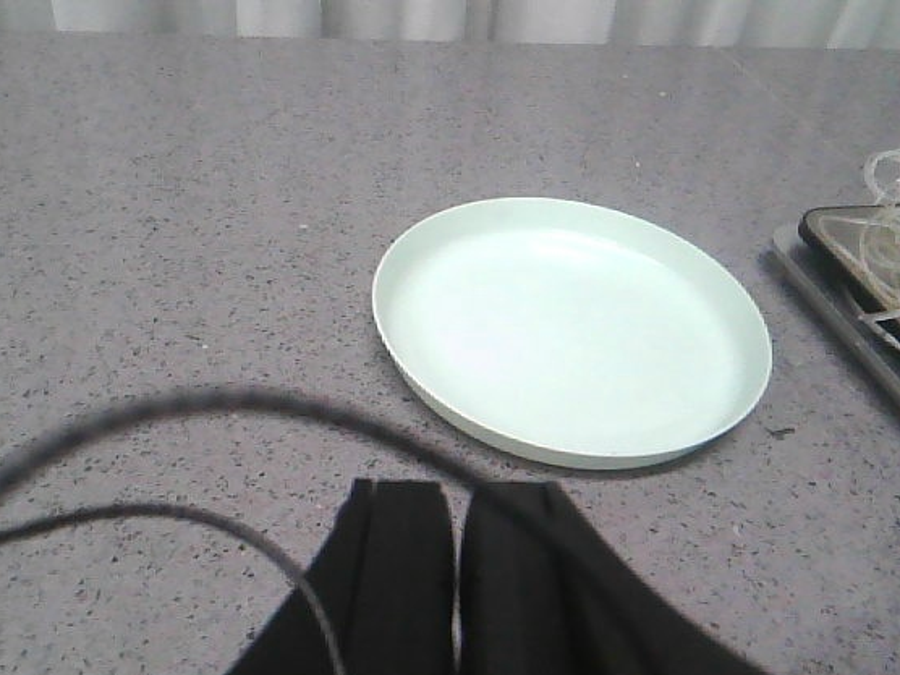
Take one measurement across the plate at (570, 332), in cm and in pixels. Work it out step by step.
Physical size: about 17.8 cm
Opposite edges: (372, 285), (766, 383)
Size in pixels = sqrt((766 - 372)^2 + (383 - 285)^2) = 406 px
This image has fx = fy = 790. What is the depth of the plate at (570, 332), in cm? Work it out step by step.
Distance = focal length * physical size / size in pixels = 790 * 17.8 / 406 = 34.6 cm
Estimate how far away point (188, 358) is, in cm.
34.4
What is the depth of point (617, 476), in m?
0.320
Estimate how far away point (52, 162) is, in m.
0.447
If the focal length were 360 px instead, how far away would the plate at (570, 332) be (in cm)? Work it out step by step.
Distance = focal length * physical size / size in pixels = 360 * 17.8 / 406 = 15.8 cm
